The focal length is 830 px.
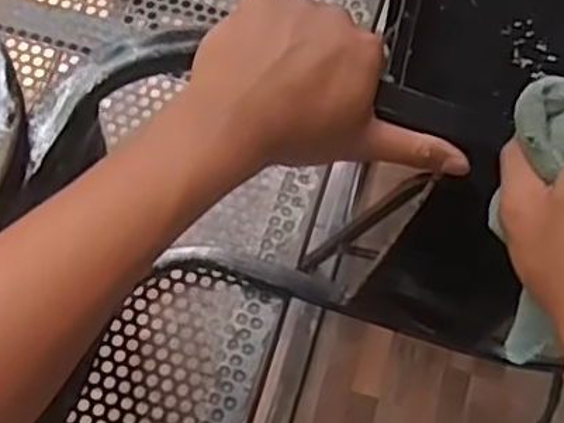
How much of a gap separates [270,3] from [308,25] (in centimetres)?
2.5

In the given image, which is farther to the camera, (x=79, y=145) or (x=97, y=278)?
(x=79, y=145)

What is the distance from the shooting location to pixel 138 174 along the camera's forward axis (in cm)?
37.1

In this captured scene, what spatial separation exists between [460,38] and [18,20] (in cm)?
60.2

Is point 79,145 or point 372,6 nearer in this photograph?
point 79,145

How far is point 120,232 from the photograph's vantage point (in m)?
0.347

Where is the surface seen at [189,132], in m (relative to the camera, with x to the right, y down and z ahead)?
(-0.043, -0.037, 0.387)

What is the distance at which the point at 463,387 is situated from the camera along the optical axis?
143.8cm

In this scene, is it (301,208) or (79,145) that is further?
(301,208)

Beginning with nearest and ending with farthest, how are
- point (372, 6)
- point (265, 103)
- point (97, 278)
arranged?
point (97, 278)
point (265, 103)
point (372, 6)

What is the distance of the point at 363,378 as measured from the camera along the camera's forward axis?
145.0 centimetres

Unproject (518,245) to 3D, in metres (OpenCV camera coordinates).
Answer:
(0.106, 0.015, 0.372)

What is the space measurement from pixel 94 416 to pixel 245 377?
0.132m

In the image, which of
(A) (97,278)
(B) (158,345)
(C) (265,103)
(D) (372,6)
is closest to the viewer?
(A) (97,278)

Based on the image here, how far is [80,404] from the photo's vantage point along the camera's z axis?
704mm

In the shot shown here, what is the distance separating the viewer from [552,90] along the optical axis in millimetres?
378

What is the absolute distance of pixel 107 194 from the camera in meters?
0.361

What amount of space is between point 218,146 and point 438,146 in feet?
0.408

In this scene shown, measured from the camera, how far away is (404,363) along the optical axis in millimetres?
1463

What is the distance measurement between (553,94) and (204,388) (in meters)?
0.434

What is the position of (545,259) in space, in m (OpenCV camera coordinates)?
(0.114, 0.021, 0.360)

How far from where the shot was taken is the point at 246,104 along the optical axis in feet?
1.299

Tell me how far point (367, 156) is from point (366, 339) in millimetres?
1072
